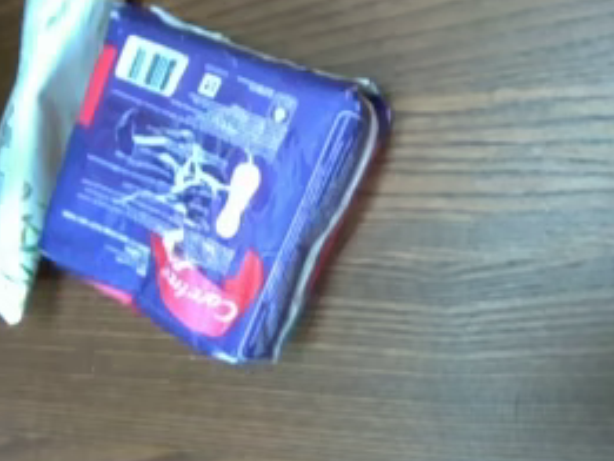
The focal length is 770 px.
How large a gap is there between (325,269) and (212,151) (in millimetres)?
80

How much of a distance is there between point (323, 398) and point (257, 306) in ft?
0.230

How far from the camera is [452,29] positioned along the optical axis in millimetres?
332

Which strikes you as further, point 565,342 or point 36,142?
point 36,142

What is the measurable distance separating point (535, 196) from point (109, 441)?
246mm

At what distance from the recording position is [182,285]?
1.051ft

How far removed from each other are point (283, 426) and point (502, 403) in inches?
4.03

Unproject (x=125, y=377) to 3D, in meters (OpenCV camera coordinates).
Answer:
(-0.093, 0.075, 0.396)

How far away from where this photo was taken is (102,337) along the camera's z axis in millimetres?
403

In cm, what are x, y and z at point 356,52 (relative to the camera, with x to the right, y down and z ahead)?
(2.3, -8.2, 35.0)

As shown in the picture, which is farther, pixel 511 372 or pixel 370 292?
pixel 370 292

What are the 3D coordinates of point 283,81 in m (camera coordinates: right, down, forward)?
(-0.009, -0.061, 0.308)

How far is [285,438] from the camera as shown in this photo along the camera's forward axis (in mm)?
361

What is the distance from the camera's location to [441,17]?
33.5 centimetres

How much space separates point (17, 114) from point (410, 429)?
245 millimetres

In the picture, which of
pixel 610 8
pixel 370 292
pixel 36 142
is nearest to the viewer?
pixel 610 8

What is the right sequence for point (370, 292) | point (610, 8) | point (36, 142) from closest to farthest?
point (610, 8) < point (370, 292) < point (36, 142)

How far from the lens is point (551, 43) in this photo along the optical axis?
1.038 ft

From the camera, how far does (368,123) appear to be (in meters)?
0.315

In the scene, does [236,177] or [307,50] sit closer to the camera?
[236,177]

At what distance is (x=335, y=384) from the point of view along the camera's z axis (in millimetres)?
352

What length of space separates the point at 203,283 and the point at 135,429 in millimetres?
119

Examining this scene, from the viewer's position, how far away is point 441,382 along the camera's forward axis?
333mm
